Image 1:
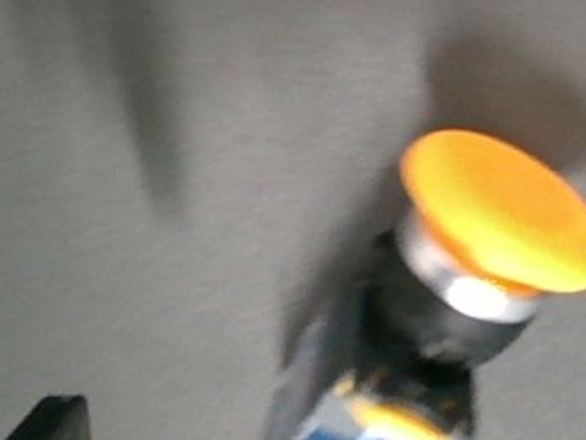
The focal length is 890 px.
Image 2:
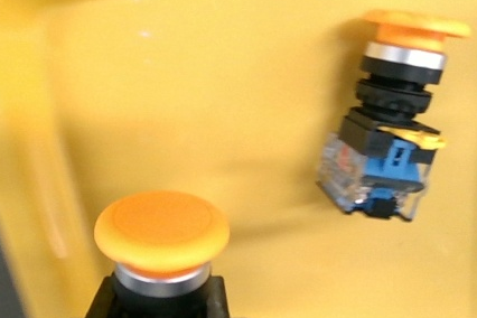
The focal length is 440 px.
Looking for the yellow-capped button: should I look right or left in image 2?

left

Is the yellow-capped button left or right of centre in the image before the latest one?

right

